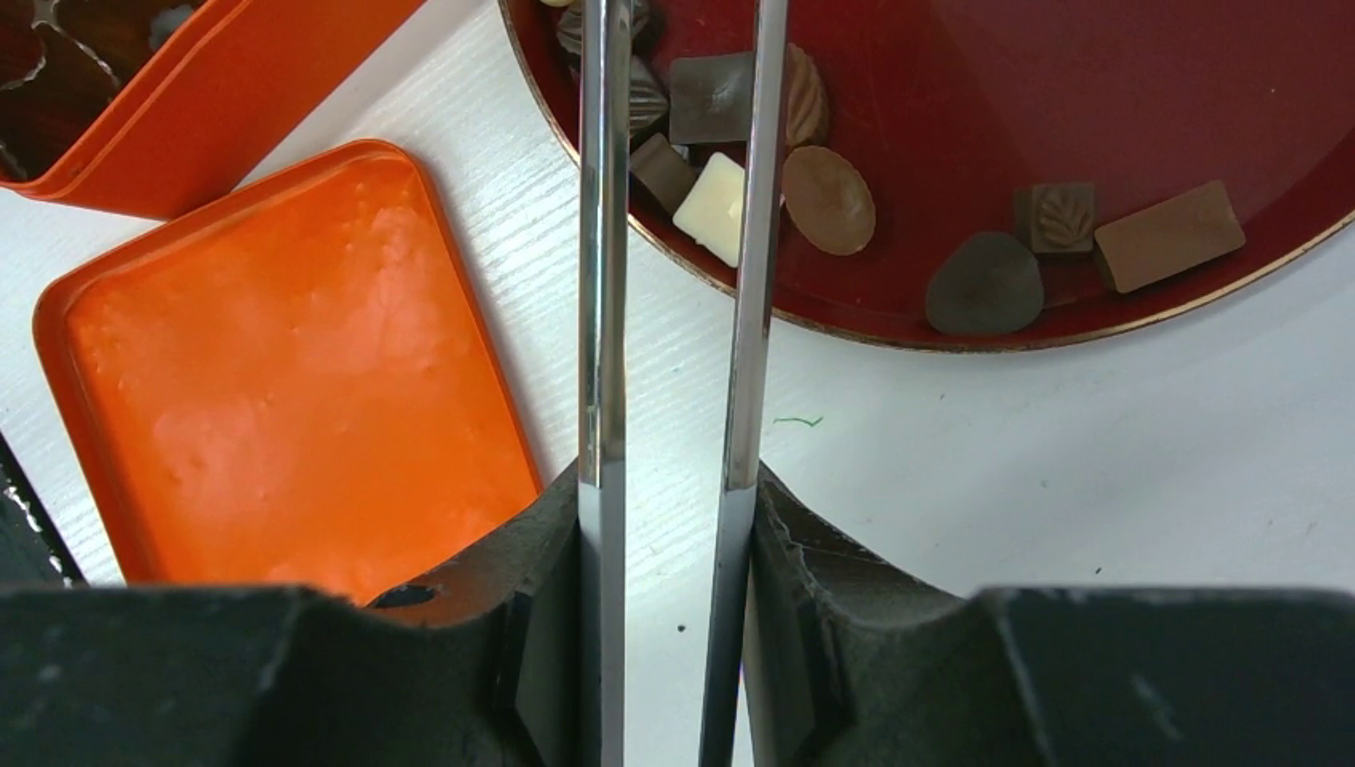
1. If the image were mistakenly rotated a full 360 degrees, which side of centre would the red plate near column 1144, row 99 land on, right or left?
Right
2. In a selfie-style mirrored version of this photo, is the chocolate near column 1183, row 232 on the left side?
Yes
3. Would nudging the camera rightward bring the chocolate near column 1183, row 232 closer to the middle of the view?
Yes
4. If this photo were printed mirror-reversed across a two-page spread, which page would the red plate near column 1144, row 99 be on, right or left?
Left
